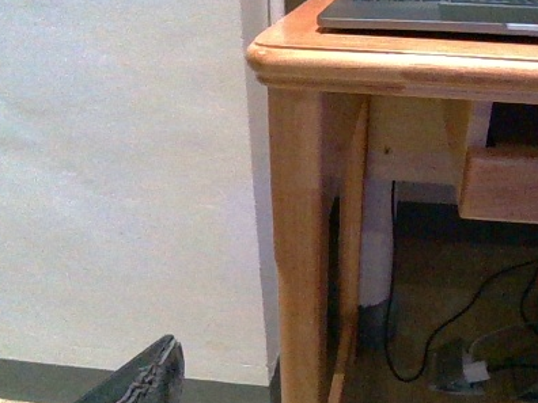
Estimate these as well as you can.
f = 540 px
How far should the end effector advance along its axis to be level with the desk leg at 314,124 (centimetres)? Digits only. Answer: 27
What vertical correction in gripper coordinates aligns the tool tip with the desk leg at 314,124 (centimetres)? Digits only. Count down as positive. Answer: 4
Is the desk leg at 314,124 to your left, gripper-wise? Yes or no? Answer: yes
